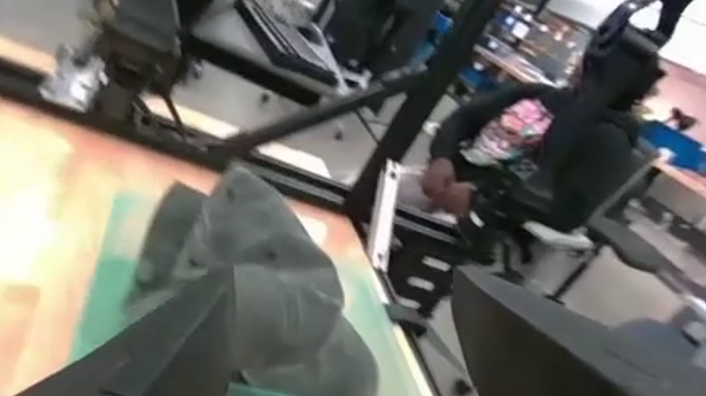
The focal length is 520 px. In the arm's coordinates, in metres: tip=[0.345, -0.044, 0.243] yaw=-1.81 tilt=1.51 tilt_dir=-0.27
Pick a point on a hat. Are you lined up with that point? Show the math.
Hat: pixel (229, 234)
Spot straight below the gripper: below the image
Offset right in the image ≈ 0.005 m
Offset up in the image ≈ 0.252 m
Image right, in the arm's axes = (cos(yaw), sin(yaw)) = (cos(-1.81), sin(-1.81)) = (-0.237, -0.972)
Image up, in the arm's axes = (-sin(yaw), cos(yaw)) = (0.972, -0.237)
Move = offset right × image right + offset up × image up = 0.005 × (-0.237, -0.972) + 0.252 × (0.972, -0.237) = (0.244, -0.065) m
New position = tip + move = (0.345, -0.044) + (0.244, -0.065) = (0.589, -0.109) m
Distance to move = √(0.244² + (-0.065)²) = 0.253 m
Lined up (within 0.02 m)? 0.253 ≥ 0.02, so no
